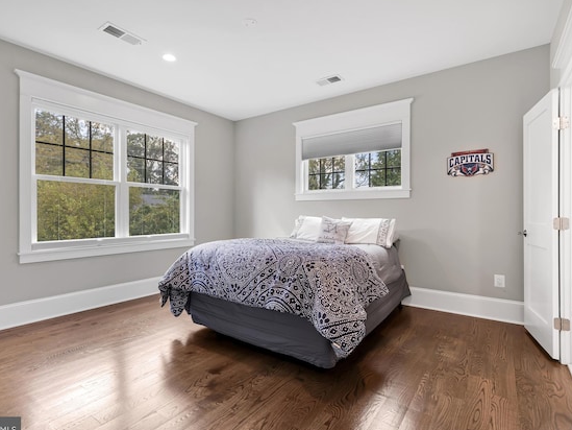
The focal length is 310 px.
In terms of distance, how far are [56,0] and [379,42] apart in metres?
2.70

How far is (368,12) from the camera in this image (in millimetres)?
2477

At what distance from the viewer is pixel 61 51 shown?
3.07 metres

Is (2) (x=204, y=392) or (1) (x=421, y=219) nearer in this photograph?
(2) (x=204, y=392)

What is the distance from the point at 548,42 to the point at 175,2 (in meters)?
3.37

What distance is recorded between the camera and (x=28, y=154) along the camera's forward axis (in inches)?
119

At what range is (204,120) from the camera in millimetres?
4834

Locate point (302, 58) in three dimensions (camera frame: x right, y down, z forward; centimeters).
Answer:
(17, -163, 322)

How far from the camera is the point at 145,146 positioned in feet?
13.5

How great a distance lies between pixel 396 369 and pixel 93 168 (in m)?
3.74

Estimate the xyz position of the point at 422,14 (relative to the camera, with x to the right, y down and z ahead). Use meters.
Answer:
(1.11, -1.63, 2.51)

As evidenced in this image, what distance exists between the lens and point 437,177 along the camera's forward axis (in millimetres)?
3487

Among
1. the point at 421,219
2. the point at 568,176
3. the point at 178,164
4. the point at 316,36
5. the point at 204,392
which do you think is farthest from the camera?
the point at 178,164

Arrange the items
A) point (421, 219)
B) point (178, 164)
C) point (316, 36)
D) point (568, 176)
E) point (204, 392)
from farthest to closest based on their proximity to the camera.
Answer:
point (178, 164)
point (421, 219)
point (316, 36)
point (568, 176)
point (204, 392)

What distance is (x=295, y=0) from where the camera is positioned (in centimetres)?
234

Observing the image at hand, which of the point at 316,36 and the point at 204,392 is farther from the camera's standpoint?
the point at 316,36

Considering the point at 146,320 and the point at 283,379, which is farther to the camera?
the point at 146,320

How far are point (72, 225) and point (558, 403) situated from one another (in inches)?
173

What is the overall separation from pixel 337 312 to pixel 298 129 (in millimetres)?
3248

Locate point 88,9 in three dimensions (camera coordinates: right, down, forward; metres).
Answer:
(-1.58, -1.63, 2.43)

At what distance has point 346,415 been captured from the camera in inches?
64.4

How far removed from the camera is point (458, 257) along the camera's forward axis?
3348 mm

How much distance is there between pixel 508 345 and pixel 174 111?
4666mm
